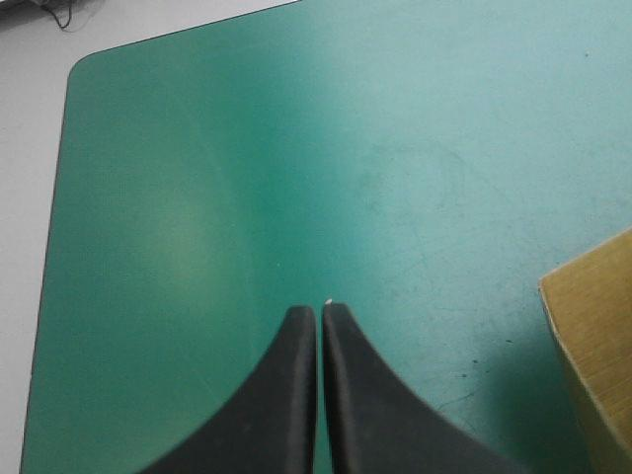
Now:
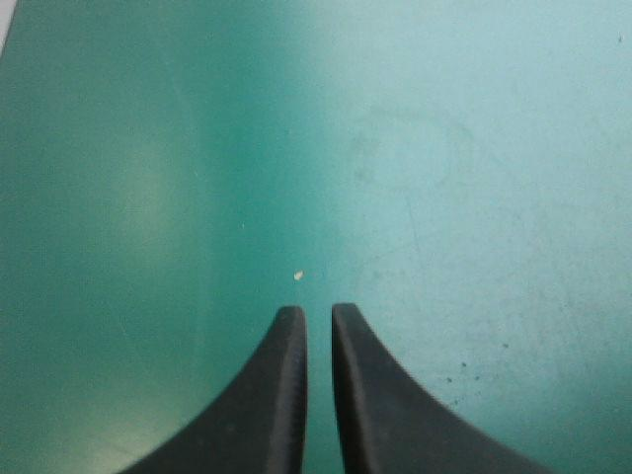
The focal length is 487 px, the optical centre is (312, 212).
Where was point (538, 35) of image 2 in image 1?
[512, 61]
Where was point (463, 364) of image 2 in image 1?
[474, 361]
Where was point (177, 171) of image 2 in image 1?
[217, 223]
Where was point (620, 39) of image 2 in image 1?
[587, 56]
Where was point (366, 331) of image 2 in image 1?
on the gripper
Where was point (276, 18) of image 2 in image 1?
[283, 77]
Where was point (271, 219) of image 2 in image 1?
[299, 255]
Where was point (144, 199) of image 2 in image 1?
[193, 251]
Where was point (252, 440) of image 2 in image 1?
on the gripper
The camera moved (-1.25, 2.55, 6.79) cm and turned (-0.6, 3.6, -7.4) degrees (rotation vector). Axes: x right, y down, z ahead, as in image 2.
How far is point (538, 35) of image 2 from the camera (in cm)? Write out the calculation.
In image 1: (512, 61)
Lens distortion: small
Without the rotation = (512, 61) rotated by (0.6, -3.6, 7.4) degrees = (495, 84)
Parallax in y = 84 - 35 = 49 px
Pixels from centre = 84 - 212 = -128 px
Depth = (focal length * move down - pixels from centre * move ahead) / parallax = (487 * 2.55 - (-128) * 6.79) / 49 = (1241.85 - (-869.12)) / 49 = 2110.97 / 49 = 43.1 cm
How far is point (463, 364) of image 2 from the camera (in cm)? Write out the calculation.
In image 1: (474, 361)
Lens distortion: small
Without the rotation = (474, 361) rotated by (0.6, -3.6, 7.4) degrees = (421, 370)
Parallax in x = 421 - 463 = -42 px
Pixels from centre = 421 - 312 = 109 px
Depth = (focal length * move right - pixels from centre * move ahead) / parallax = (487 * (-1.25) - 109 * 6.79) / (-42) = (-608.75 - 740.11) / (-42) = -1348.86 / (-42) = 32.1 cm
